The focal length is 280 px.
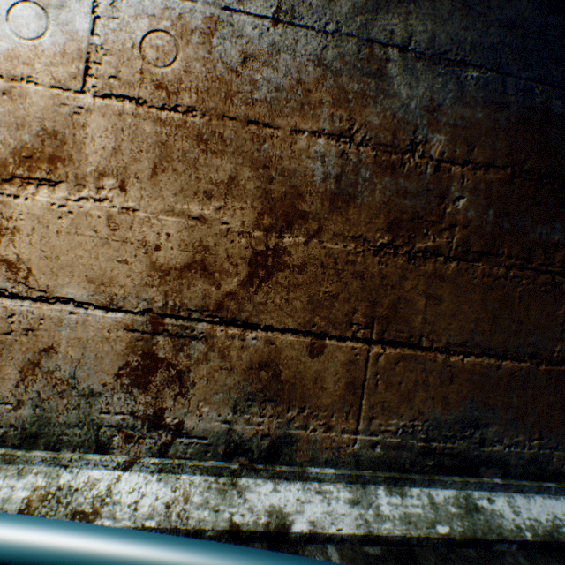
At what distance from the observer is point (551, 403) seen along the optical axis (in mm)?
1044

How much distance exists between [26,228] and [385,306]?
1.14m

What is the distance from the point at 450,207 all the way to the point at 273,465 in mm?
1062

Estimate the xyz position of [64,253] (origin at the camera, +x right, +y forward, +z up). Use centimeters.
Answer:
(-66, 85, 9)

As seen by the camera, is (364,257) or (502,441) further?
(502,441)

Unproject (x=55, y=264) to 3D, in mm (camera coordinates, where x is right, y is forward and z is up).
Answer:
(-682, 848, 54)

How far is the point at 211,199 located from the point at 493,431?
1.28 meters

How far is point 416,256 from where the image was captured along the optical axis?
973 mm

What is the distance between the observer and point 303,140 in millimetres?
920

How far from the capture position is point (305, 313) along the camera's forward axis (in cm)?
94

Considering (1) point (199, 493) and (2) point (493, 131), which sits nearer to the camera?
(1) point (199, 493)

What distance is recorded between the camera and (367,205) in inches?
37.4

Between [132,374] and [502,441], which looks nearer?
[132,374]

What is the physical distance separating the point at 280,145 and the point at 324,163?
16cm

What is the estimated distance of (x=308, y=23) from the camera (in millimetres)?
913

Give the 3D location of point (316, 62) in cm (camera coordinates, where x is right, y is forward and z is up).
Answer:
(11, 92, 72)

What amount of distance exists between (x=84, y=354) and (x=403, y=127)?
1.26m

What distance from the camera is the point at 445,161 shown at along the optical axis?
38.4 inches

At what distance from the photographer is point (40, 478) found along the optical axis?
2.71 feet

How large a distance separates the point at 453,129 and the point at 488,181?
0.22 meters

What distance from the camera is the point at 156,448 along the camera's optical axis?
2.93 ft
